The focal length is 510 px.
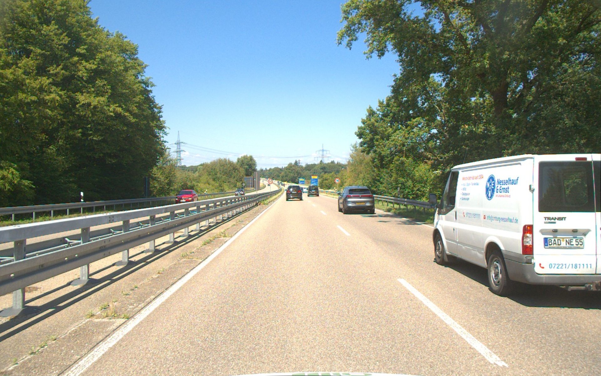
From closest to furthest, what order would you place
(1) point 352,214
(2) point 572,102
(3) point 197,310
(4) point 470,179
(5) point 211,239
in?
(3) point 197,310
(4) point 470,179
(5) point 211,239
(2) point 572,102
(1) point 352,214

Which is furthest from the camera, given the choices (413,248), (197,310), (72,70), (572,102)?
(72,70)

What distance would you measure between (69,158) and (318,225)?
71.8 feet

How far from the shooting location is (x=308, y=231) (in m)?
17.5

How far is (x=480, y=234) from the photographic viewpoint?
8.17 m

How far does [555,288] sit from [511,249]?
3.75 ft

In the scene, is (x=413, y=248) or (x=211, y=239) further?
(x=211, y=239)

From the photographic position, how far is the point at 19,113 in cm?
2916

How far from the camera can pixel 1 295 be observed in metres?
5.14

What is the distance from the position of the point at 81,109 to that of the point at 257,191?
21106mm

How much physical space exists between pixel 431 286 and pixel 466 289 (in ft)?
1.79

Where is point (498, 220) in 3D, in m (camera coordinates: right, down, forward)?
(2.85, 0.51, 7.47)

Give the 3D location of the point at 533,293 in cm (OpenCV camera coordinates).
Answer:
(289, 131, 641)

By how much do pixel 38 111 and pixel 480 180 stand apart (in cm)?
2989

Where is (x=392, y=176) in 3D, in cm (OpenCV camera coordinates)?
(879, -83, 5097)

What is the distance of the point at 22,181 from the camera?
89.9 feet

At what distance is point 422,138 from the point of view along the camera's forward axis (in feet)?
179

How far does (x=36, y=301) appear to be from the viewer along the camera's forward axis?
265 inches

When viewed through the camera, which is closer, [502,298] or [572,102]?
[502,298]

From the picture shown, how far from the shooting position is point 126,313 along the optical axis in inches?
243

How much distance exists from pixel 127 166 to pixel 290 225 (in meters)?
32.5

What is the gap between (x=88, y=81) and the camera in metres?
36.3

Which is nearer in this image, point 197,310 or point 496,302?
point 197,310
